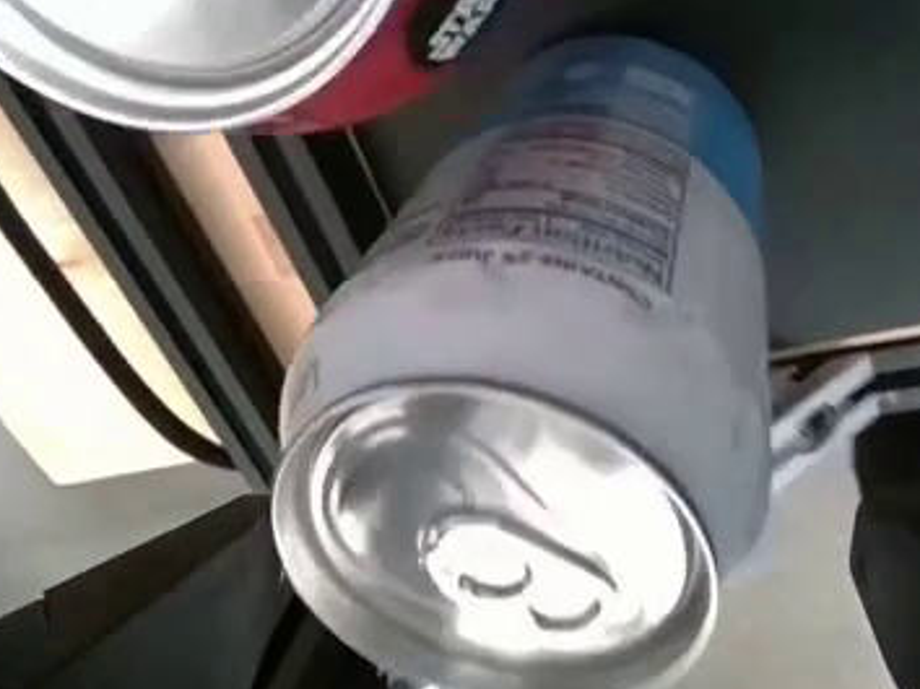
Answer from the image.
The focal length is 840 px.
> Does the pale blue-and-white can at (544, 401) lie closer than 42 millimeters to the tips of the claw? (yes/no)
yes
